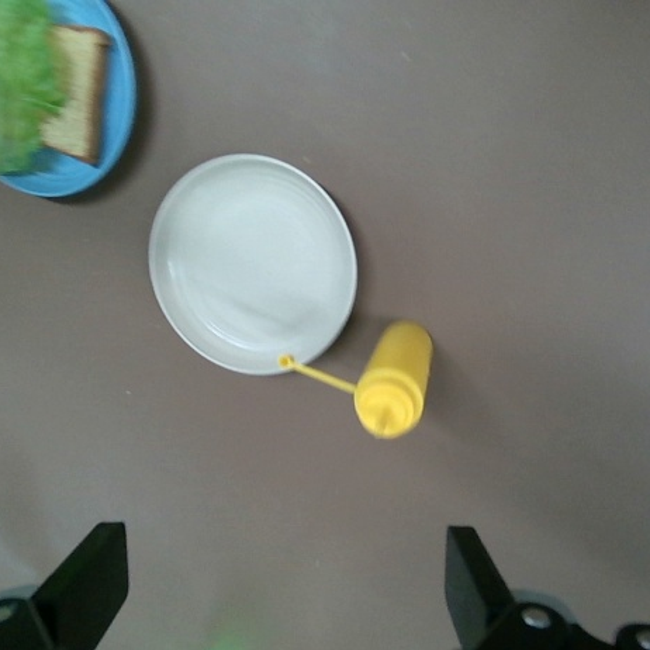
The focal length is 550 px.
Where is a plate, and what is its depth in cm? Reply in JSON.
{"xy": [253, 266], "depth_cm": 51.1}
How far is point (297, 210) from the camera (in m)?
0.484
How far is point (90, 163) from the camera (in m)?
0.509
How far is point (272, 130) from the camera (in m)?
0.477
